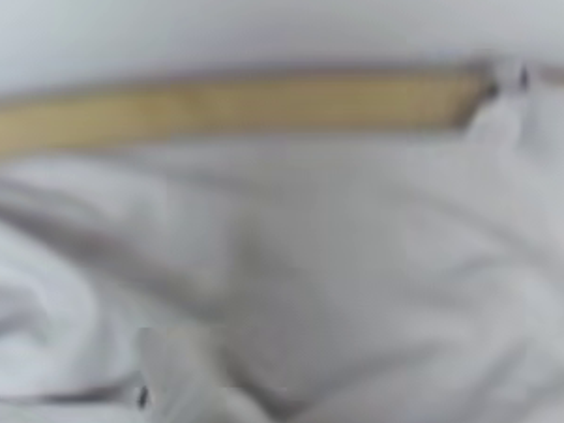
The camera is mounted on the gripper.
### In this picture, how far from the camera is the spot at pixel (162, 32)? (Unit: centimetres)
roughly 36.3 cm

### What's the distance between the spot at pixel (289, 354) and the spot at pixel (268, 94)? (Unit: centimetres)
roughly 17.0 cm

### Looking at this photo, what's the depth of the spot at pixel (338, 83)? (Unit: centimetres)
roughly 42.8 cm

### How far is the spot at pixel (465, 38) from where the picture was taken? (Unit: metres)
roughly 0.504 m

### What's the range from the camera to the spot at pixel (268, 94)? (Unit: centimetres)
roughly 39.7 cm

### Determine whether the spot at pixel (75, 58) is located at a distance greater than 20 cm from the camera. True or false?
true

